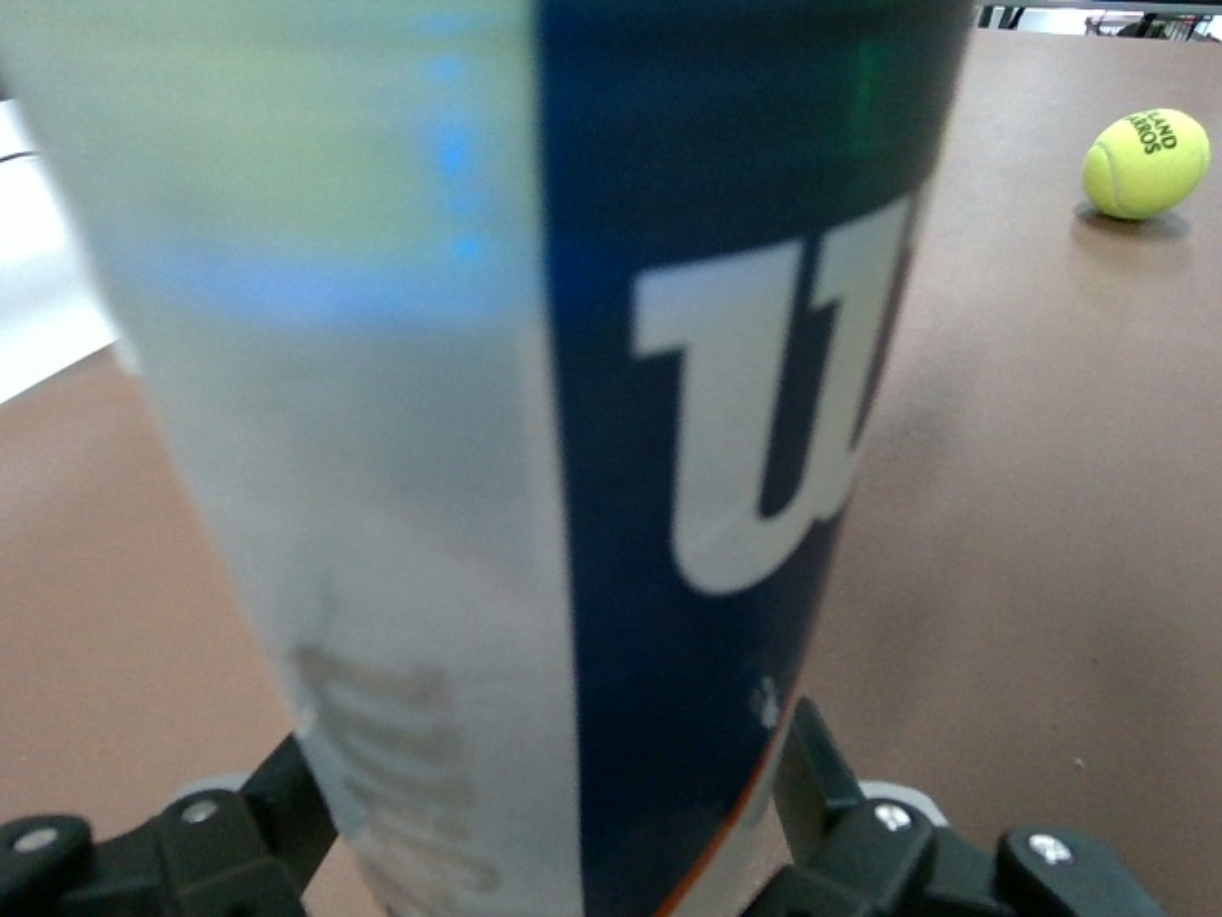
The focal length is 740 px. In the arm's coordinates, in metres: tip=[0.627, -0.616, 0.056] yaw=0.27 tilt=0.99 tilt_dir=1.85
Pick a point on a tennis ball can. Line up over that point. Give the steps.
Tennis ball can: pixel (503, 297)
Going straight down, the gripper lands at: (585, 856)
Error right in the picture ≈ 0.006 m (measured in the arm's xy plane; from this camera angle, the point appears left of the landing spot)
Error up in the picture ≈ -0.043 m (measured in the arm's xy plane; from this camera angle, the point appears above the landing spot)
Picture right, in the arm's axes = (cos(yaw), sin(yaw)) = (cos(0.27), sin(0.27)) = (0.964, 0.267)
Picture up, in the arm's axes = (-sin(yaw), cos(yaw)) = (-0.267, 0.964)
Move = error right * picture right + error up * picture up = 0.006 * (0.964, 0.267) + (-0.043) * (-0.267, 0.964) = (0.017, -0.040) m
Target = tip + move = (0.627, -0.616) + (0.017, -0.040) = (0.644, -0.656) m
Distance to move = sqrt(0.017^2 + (-0.040)^2) = 0.043 m
Lined up to begin with (within 0.02 m)? 0.043 >= 0.02, so no
